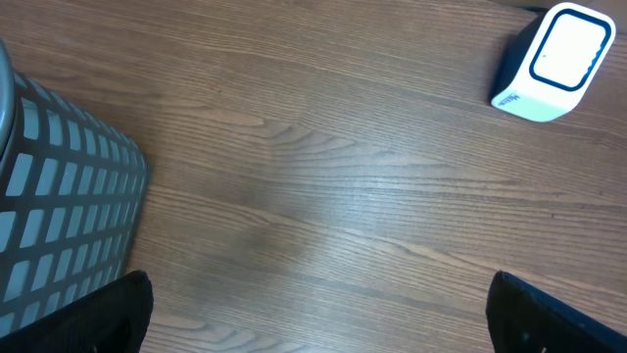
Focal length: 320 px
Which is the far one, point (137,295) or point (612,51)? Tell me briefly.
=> As for point (137,295) and point (612,51), the farther away is point (612,51).
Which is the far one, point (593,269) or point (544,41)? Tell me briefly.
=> As for point (593,269) and point (544,41), the farther away is point (593,269).
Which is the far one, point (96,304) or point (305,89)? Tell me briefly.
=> As for point (96,304) and point (305,89), the farther away is point (305,89).
